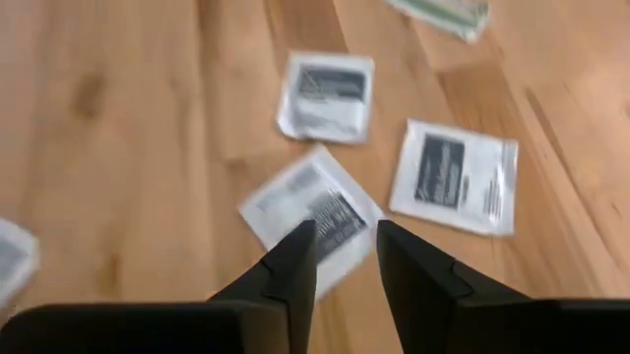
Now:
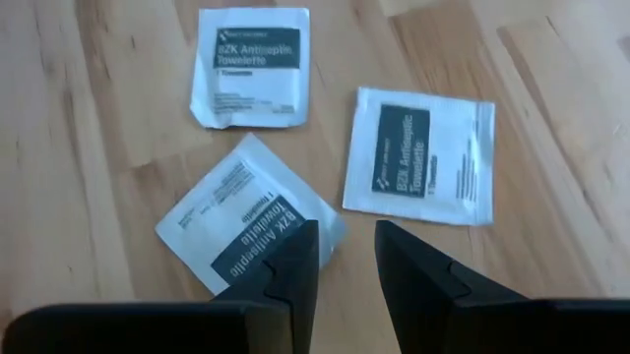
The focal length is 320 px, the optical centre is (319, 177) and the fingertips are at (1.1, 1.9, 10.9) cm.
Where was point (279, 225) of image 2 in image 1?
[338, 216]
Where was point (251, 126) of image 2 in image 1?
[322, 139]
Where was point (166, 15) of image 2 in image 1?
[265, 54]
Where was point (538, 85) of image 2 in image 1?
[556, 135]
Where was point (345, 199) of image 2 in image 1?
[391, 202]
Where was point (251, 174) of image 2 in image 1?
[318, 175]
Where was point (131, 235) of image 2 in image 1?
[218, 211]
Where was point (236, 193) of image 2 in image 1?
[305, 188]
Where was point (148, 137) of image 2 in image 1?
[240, 138]
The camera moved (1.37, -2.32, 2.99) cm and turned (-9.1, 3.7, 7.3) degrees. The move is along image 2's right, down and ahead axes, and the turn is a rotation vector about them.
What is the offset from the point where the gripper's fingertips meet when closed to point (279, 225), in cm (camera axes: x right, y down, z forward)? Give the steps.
In image 1: (338, 216)
Lens distortion: small
With the camera's turn undone = (338, 216) rotated by (9.1, -3.7, -7.3) degrees = (319, 164)
Parallax in y = 164 - 225 = -61 px
Pixels from centre = 164 - 177 = -13 px
Depth = (focal length * move down - pixels from centre * move ahead) / parallax = (320 * (-2.32) - (-13) * 2.99) / (-61) = (-742.4 - (-38.87)) / (-61) = -703.53 / (-61) = 11.5 cm
Right of the camera = (x - centre x) * depth / focal length = (279 - 319) * 11.5 / 320 = -1.4 cm
Down from the camera = (y - centre y) * depth / focal length = (225 - 177) * 11.5 / 320 = 1.7 cm
From the fingertips = (right, down, depth) - fingertips = (-1.4, 1.7, 11.5) - (1.1, 1.9, 10.9) = (-2.5, -0.2, 0.6) cm
If I closed now, would that point be between the fingertips? maybe
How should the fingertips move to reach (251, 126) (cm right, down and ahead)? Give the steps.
In image 1: (322, 139)
Lens distortion: small
With the camera's turn undone = (322, 139) rotated by (9.1, -3.7, -7.3) degrees = (293, 87)
Parallax in x = 293 - 251 = 42 px
Pixels from centre = 293 - 319 = -26 px
Depth = (focal length * move right - pixels from centre * move ahead) / parallax = (320 * 1.37 - (-26) * 2.99) / 42 = (438.4 - (-77.74)) / 42 = 516.14 / 42 = 12.3 cm
Right of the camera = (x - centre x) * depth / focal length = (251 - 319) * 12.3 / 320 = -2.6 cm
Down from the camera = (y - centre y) * depth / focal length = (126 - 177) * 12.3 / 320 = -2.0 cm
From the fingertips = (right, down, depth) - fingertips = (-2.6, -2.0, 12.3) - (1.1, 1.9, 10.9) = (-3.7, -3.9, 1.4) cm
If I closed now, would that point be between the fingertips? no
